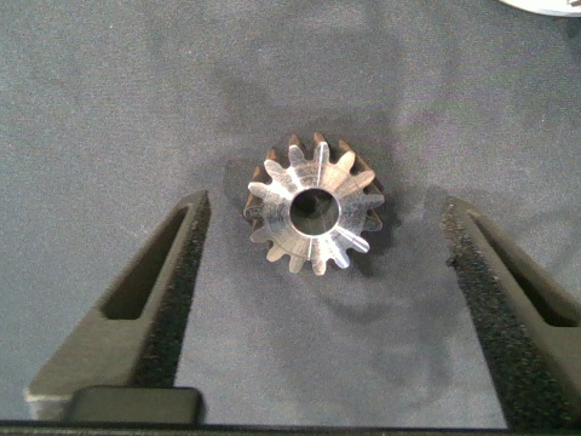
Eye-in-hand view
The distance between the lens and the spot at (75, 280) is 0.16 meters.
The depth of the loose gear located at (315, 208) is 0.13 meters.
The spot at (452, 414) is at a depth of 0.18 meters.
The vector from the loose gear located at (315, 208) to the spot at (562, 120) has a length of 0.09 meters.
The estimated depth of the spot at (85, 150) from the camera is 0.14 meters.
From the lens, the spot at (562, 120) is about 0.14 meters away.
